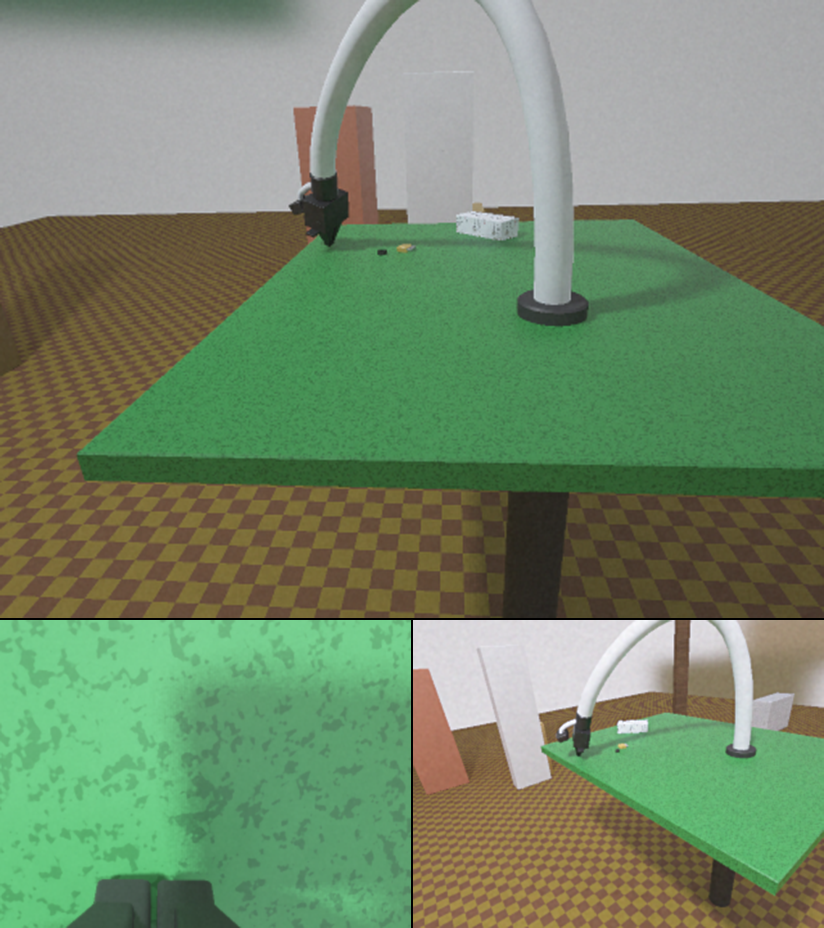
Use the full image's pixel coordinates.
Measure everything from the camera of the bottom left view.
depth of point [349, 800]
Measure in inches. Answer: About 3.6 inches
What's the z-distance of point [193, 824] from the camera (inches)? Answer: About 3.2 inches
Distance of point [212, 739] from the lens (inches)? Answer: About 3.2 inches
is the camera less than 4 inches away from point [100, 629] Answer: Yes
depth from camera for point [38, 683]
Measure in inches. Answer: About 2.7 inches
